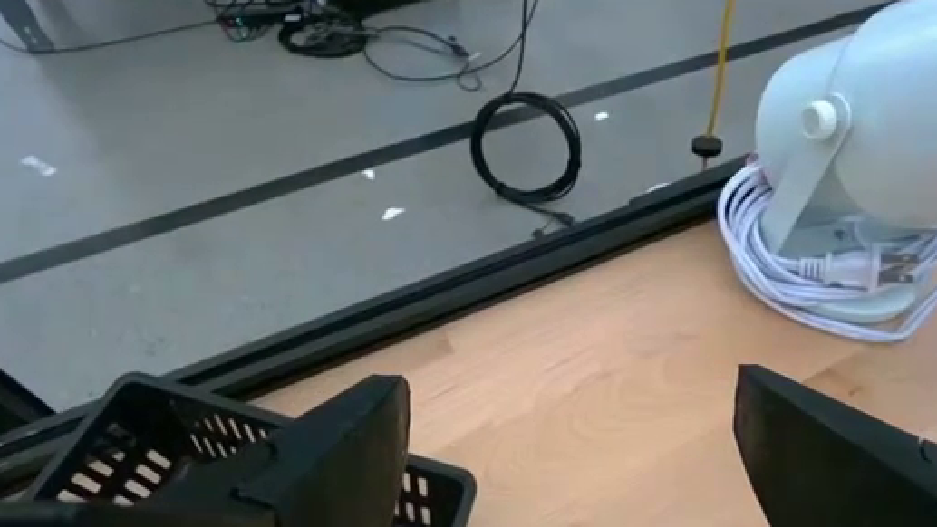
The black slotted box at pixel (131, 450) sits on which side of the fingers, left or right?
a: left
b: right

a

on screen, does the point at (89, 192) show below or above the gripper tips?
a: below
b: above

b

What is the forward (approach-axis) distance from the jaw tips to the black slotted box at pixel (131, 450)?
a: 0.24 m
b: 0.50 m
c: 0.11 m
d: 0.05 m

c

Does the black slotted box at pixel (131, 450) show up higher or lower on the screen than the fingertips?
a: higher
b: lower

b

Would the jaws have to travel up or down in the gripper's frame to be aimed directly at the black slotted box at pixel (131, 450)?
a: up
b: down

b

